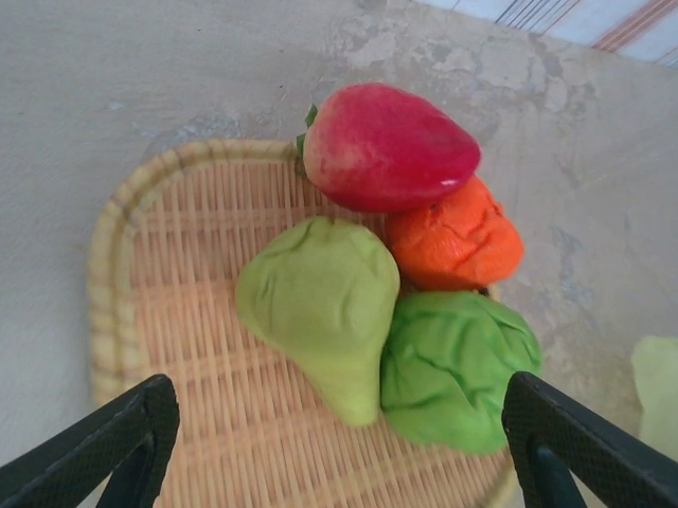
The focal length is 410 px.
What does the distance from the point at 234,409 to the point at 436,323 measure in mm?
92

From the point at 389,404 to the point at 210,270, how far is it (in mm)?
96

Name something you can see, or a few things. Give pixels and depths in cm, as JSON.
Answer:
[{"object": "wicker tray", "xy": [159, 319], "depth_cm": 16.7}]

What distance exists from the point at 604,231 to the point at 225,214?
297mm

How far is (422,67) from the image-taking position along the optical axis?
293mm

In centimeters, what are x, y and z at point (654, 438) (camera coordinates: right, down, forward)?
(22.3, 13.1, 28.6)

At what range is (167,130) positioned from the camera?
0.207 meters

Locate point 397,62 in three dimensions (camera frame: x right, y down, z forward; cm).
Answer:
(4.4, -13.0, 28.4)

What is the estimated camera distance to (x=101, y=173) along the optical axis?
0.189 meters

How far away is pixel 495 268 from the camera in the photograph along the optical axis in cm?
18.0

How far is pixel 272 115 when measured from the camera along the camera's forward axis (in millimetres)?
233

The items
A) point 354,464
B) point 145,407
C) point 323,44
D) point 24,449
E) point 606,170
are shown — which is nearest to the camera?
point 145,407

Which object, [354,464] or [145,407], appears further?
[354,464]

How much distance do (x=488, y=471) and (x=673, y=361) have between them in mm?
219

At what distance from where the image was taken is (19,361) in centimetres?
15.9

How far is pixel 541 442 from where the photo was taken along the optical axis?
0.080m

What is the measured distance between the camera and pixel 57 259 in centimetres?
17.3

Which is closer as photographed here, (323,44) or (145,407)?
(145,407)
